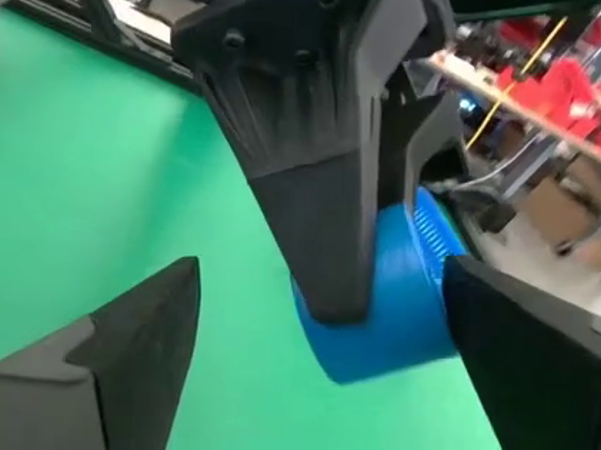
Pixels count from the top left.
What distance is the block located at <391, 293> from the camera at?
10.3 centimetres
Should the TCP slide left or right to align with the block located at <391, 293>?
right
